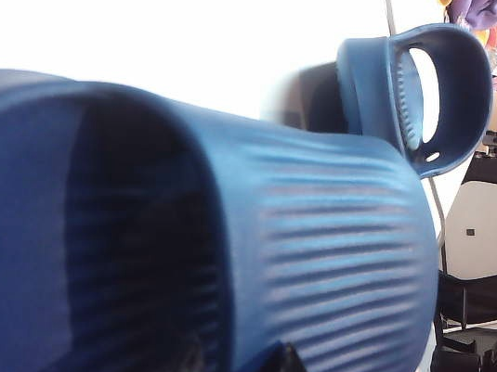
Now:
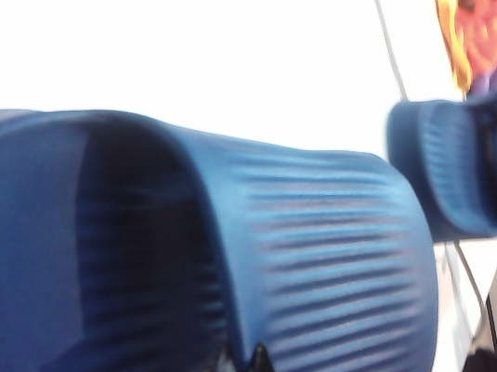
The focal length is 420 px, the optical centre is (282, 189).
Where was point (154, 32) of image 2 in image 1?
out of view
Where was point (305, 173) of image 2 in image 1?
moved
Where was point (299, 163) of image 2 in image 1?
moved
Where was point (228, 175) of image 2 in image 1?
moved
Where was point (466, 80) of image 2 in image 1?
out of view
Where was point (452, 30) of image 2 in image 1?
out of view
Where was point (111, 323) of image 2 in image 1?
moved
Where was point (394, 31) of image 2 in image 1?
out of view
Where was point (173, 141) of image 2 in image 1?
moved
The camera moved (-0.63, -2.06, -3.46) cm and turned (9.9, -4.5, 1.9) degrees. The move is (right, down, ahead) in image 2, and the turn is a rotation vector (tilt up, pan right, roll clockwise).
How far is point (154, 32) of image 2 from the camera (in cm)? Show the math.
In image 1: out of view, so can't triangulate
Depth ≈ 17.1 cm
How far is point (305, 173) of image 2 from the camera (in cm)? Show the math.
In image 1: it moved, so can't triangulate
Depth ≈ 11.1 cm
